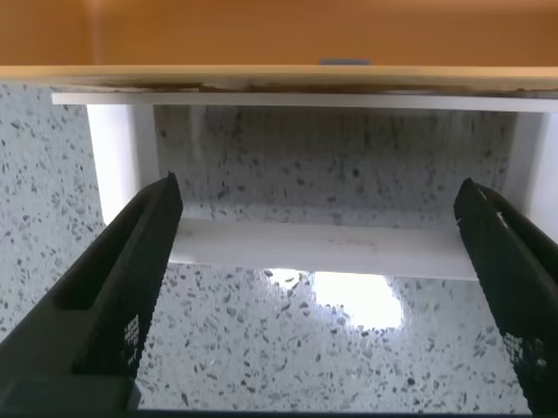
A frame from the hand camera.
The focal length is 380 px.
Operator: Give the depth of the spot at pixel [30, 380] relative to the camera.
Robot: Estimated at 0.061 meters.
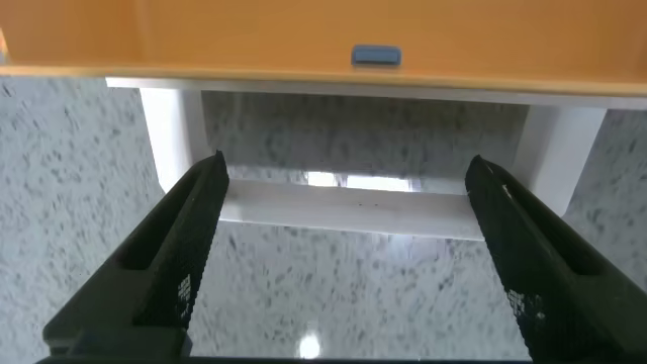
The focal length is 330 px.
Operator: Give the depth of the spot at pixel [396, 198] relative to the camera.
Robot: Estimated at 0.131 meters.
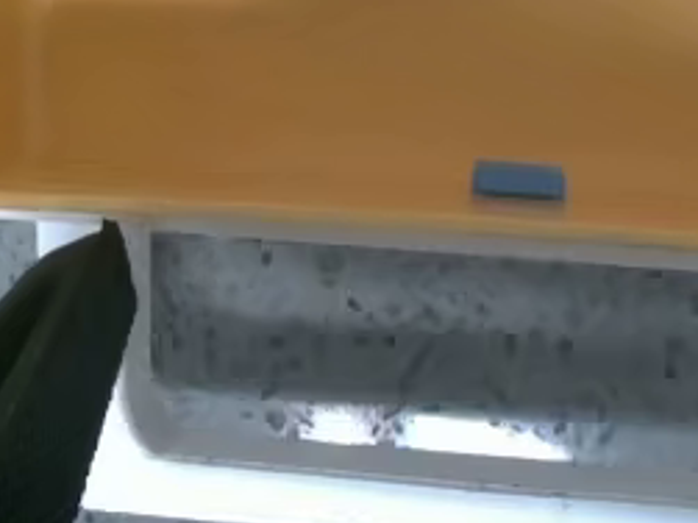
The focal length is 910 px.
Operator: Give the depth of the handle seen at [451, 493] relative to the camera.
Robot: Estimated at 0.181 meters.
